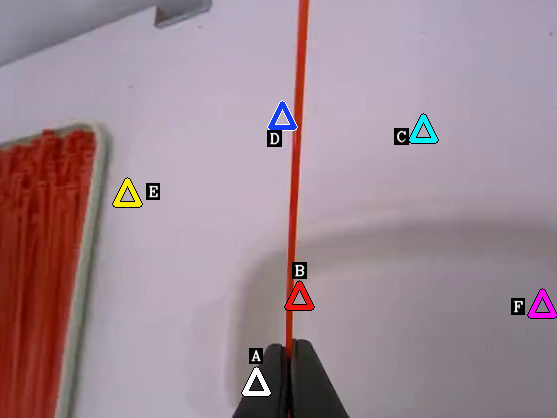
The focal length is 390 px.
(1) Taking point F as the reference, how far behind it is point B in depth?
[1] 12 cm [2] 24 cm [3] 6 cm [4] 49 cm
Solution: [3] 6 cm
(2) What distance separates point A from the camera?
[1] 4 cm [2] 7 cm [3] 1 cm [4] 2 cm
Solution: [2] 7 cm
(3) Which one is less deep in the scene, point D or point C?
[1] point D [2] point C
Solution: [2] point C
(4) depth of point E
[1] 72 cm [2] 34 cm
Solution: [2] 34 cm
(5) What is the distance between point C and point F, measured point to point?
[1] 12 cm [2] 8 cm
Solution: [1] 12 cm
